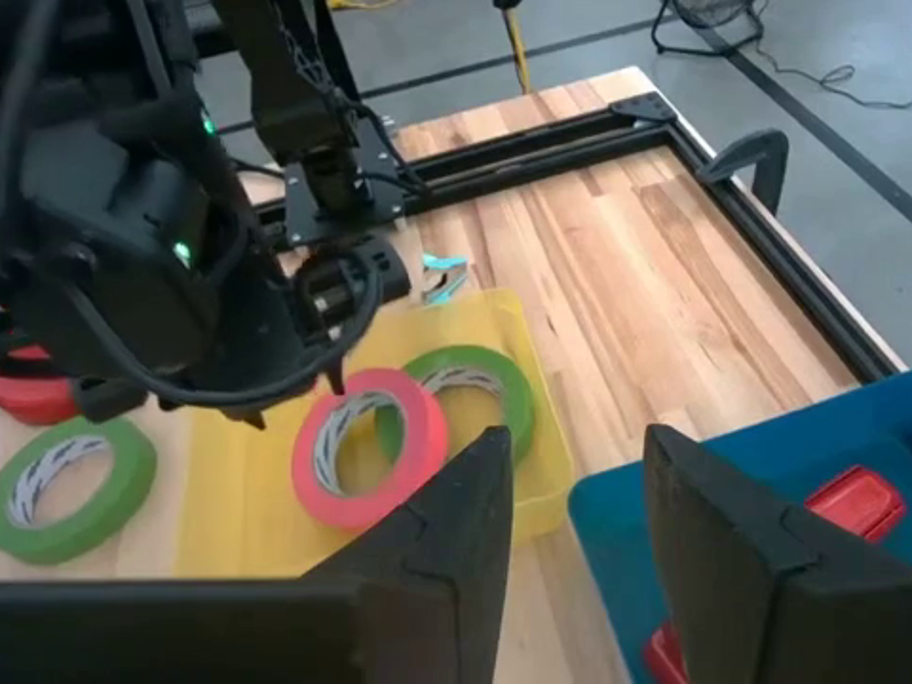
the pink tape roll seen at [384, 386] distance from fingertips ... 0.365 m
TCP to the yellow tray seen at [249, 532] along tool axis ... 0.279 m
TCP vertical move in camera frame for the yellow tray ... down
left or right from the jaws to the yellow tray ... left
